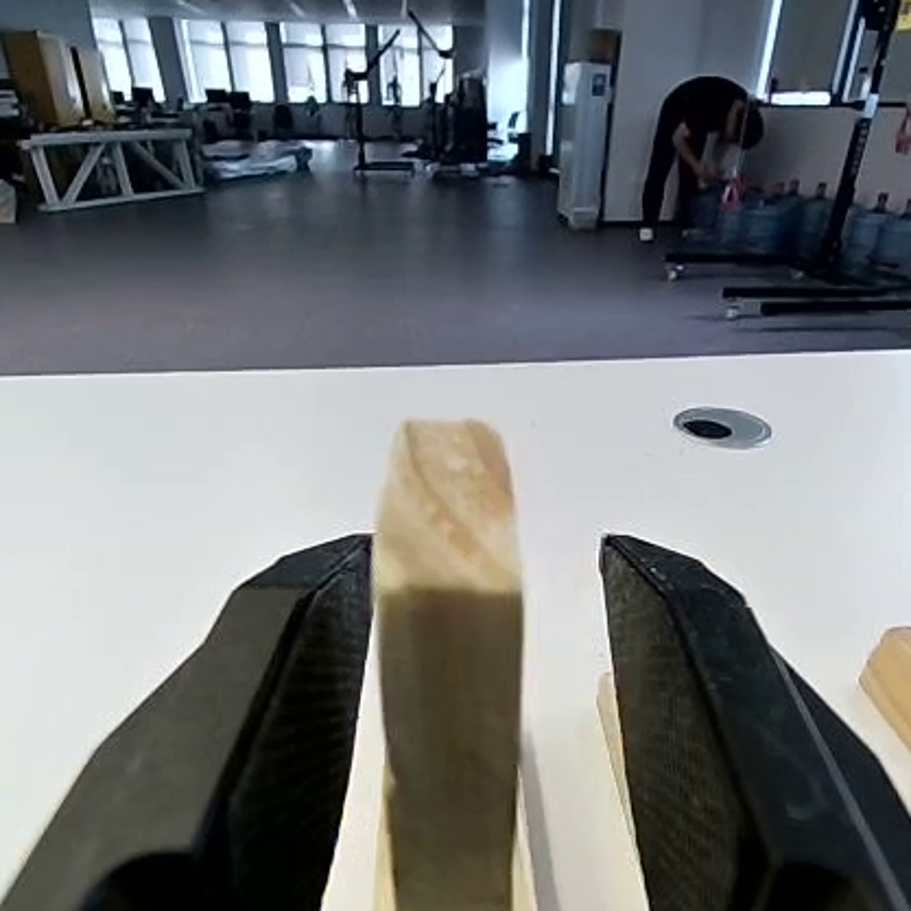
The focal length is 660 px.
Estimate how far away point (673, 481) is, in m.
0.35
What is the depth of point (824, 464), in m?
0.37
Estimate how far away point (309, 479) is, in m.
0.35
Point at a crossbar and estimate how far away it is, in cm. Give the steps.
Position in the image: (448, 647)
Opposite edges: (382, 701), (519, 694)
Size in the image = sqrt((519 - 382)**2 + (701 - 694)**2) = 137 px
True size ~ 1.5 cm
Depth = focal length * true size / size in the image = 660 * 1.5 / 137 = 7.2 cm
